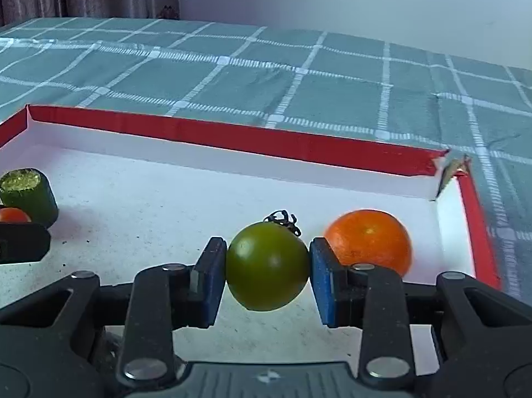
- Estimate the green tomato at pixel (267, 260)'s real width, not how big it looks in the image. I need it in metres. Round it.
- Roughly 0.03 m
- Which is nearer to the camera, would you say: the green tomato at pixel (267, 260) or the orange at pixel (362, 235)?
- The green tomato
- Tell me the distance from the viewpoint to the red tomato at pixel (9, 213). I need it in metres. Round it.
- Roughly 0.17 m
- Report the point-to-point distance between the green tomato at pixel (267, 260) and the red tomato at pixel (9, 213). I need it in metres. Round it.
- Roughly 0.13 m
